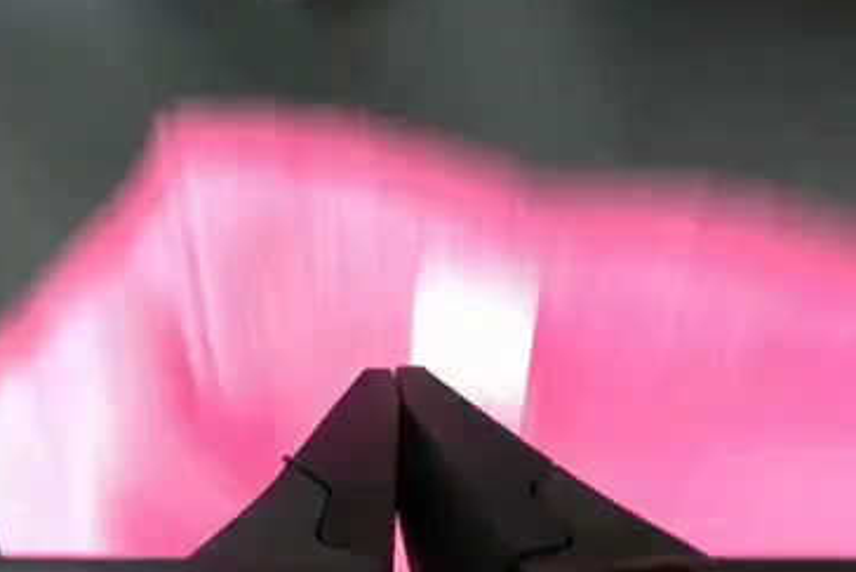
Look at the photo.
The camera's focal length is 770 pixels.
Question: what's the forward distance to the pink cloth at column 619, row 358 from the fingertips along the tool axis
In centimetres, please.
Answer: approximately 2.3 centimetres

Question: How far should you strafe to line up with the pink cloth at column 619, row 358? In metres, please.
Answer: 0.042 metres right

